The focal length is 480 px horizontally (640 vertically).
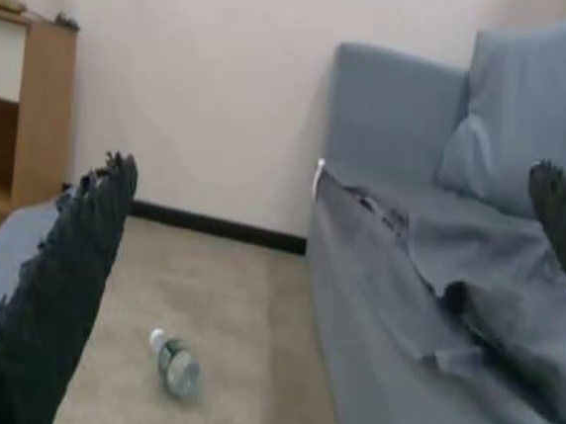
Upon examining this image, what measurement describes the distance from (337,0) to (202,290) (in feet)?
2.818

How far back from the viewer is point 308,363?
109.0 cm

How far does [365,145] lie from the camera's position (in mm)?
1498

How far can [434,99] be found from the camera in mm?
1489

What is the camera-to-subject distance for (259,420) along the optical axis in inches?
34.65

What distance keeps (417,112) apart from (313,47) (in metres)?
0.390

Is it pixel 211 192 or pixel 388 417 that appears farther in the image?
pixel 211 192

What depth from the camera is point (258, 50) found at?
1611 millimetres

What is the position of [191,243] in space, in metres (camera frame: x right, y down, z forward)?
(-0.297, 0.075, 1.578)

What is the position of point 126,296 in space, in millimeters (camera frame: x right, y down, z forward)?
(-372, 150, 1159)

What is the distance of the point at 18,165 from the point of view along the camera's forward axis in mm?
1241

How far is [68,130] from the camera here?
1.539 meters

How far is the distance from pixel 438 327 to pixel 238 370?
62.0 centimetres

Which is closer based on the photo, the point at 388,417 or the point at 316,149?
the point at 388,417

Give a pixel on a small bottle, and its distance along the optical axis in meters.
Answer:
[175,360], 0.857 meters

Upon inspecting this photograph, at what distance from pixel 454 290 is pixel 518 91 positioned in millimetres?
970

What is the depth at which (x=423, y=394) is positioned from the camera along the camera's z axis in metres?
0.439

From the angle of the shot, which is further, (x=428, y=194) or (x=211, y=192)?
(x=211, y=192)
